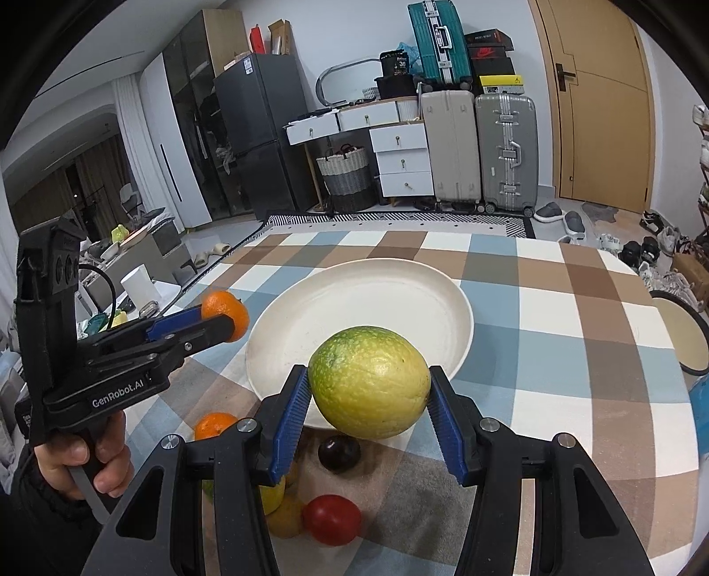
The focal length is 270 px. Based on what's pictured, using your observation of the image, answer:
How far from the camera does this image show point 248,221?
251.9 centimetres

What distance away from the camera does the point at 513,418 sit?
16.2 cm

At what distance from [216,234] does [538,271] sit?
2.96 metres

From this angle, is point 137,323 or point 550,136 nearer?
point 137,323

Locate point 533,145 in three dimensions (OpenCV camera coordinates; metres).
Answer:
(0.953, -0.922, 1.142)

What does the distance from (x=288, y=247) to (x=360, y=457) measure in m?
0.40

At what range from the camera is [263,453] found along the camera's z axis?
6.7 cm

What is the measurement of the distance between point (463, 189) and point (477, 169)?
0.18m

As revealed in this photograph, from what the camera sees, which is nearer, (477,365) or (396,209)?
(477,365)

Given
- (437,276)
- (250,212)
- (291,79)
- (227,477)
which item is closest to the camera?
(227,477)

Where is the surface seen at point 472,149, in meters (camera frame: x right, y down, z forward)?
(0.629, -0.939, 1.347)

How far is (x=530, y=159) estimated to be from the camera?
120.3cm

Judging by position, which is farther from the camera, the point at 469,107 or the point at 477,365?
the point at 469,107

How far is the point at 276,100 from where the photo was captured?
159.0cm

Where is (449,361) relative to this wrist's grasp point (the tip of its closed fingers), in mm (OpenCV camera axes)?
(63, 7, 74)

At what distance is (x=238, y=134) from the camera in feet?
5.83

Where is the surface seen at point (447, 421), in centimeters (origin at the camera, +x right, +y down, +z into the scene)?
(2.7, 3.8, 8.3)

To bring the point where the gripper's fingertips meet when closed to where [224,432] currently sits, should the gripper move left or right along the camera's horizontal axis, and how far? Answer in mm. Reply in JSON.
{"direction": "left", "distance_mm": 45}

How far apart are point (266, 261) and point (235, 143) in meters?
2.16

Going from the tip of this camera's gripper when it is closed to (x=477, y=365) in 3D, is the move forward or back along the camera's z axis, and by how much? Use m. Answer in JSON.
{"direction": "forward", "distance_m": 0.076}

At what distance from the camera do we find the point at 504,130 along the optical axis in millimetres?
1159

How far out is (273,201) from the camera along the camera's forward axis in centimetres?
214.8

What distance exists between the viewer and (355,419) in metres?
0.10

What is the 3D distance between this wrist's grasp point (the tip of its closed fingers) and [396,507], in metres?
0.09

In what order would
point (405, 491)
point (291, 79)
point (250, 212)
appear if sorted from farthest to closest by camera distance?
point (250, 212) > point (291, 79) > point (405, 491)

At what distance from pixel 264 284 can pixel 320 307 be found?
0.13 metres

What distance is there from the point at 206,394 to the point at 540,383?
0.30 m
